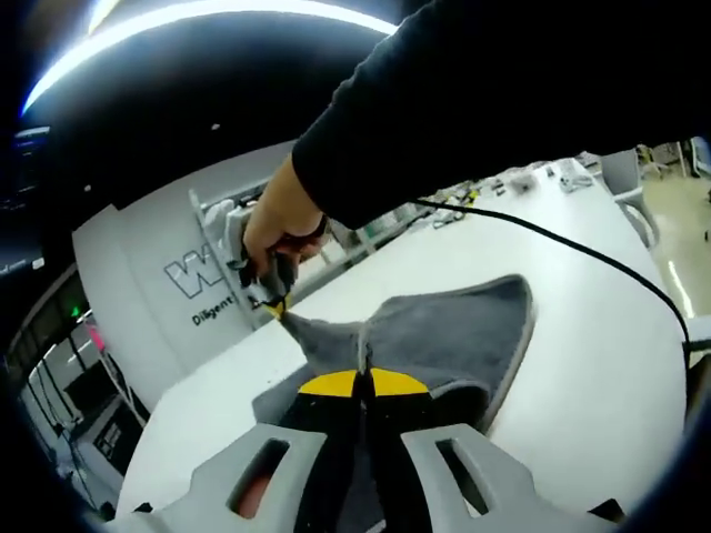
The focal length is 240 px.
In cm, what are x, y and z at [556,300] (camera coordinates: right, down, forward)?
(24.8, 4.4, 21.9)

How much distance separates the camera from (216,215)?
25.1cm

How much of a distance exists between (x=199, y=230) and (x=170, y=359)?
146.6 centimetres

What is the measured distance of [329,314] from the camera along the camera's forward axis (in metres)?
0.66

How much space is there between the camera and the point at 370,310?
53.8cm

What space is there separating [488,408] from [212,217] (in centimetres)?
36.2

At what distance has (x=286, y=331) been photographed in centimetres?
70.9

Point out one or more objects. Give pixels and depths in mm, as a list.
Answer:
- grey towel (444, 333): 298 mm

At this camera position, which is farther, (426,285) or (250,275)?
(426,285)

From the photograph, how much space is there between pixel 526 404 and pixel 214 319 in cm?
269.3

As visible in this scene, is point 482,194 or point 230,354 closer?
point 230,354

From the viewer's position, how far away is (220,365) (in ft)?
2.17

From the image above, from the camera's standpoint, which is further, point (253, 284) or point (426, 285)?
point (426, 285)

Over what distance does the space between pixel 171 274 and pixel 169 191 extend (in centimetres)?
101.5

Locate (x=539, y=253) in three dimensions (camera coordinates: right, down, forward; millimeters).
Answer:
(334, -23, 345)

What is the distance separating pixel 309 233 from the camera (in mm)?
253

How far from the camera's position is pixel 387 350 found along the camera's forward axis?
0.34 metres

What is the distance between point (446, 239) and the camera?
80.4 cm
